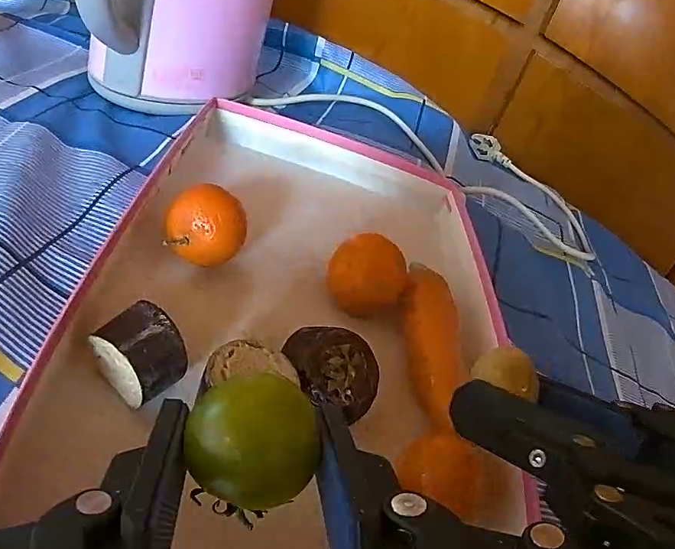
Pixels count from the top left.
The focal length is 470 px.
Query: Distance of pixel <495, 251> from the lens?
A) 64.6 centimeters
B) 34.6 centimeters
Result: B
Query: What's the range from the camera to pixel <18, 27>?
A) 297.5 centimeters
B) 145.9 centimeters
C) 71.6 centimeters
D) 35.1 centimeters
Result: D
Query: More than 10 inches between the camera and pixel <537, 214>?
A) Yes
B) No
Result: A
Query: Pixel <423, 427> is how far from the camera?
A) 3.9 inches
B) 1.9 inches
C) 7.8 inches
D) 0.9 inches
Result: C
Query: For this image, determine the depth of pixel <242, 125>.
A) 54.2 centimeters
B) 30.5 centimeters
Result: B
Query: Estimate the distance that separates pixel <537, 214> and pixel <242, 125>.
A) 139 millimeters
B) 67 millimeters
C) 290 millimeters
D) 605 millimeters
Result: C
